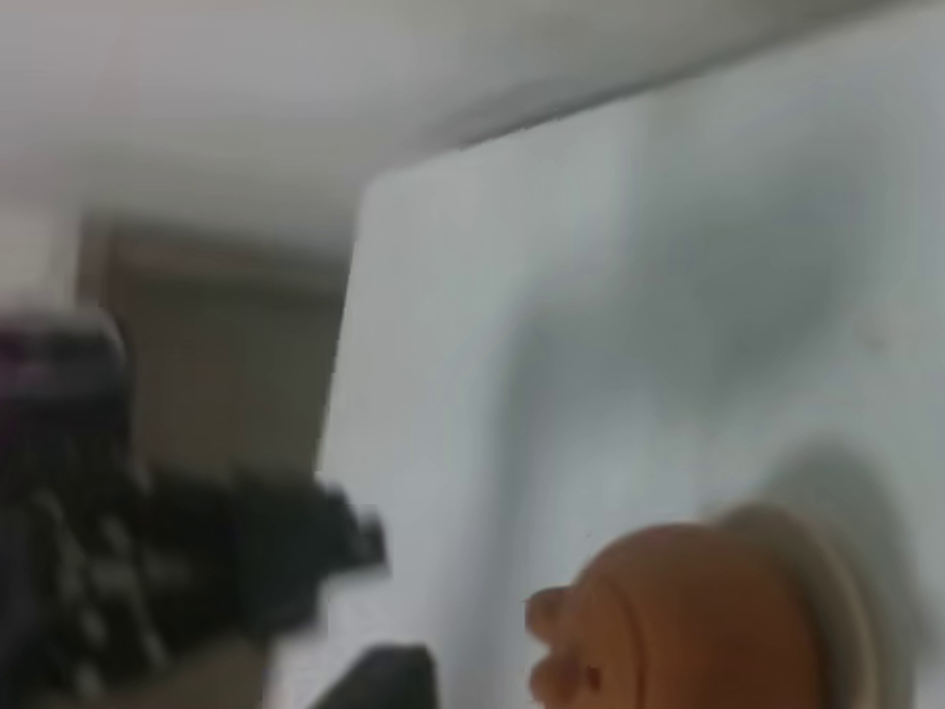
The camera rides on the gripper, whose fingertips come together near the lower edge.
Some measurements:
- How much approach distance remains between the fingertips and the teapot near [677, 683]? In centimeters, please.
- 17.9 cm
